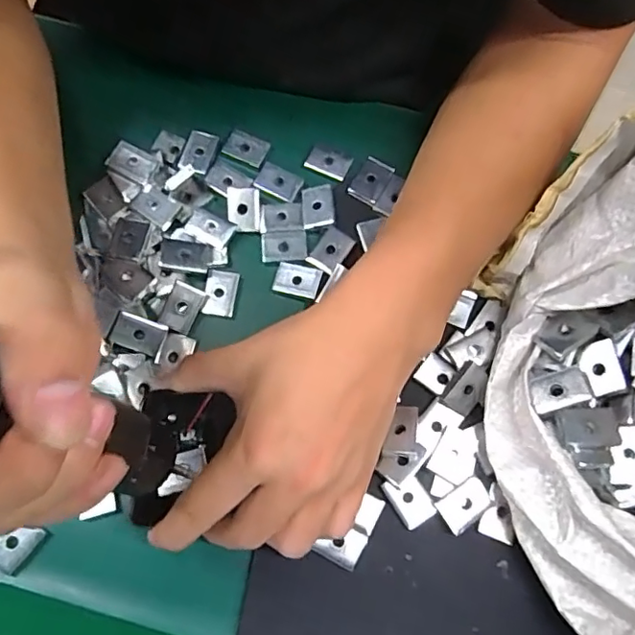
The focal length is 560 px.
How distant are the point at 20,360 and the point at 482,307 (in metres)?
0.26

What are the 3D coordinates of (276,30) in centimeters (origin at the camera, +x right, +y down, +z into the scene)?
(-2.4, -16.9, 32.8)

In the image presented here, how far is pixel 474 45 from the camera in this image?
0.34m

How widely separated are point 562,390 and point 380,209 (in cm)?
15.2

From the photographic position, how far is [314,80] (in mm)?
378

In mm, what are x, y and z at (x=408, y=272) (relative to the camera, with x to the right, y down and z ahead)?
(42, -21, 260)

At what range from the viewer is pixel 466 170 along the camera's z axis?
28.8 cm

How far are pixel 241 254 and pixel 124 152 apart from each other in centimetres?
9.5

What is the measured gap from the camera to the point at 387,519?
30.5 cm

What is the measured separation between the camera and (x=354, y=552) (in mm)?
298

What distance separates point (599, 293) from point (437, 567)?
16.7 cm

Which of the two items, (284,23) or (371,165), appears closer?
(284,23)

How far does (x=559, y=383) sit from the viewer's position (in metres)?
0.29

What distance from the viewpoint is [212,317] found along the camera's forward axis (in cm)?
33.8

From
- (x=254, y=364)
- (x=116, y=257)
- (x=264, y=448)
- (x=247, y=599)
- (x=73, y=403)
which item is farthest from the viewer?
(x=116, y=257)

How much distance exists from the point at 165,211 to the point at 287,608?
0.24 metres

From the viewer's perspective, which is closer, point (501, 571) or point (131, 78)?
point (501, 571)

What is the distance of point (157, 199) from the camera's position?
13.60 inches

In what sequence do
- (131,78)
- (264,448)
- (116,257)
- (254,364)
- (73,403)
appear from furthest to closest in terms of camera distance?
(131,78), (116,257), (254,364), (264,448), (73,403)

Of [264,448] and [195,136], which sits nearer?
[264,448]

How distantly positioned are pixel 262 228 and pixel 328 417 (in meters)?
0.15

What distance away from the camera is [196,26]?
33.8 cm

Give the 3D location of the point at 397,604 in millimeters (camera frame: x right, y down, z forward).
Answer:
(42, 151, 294)
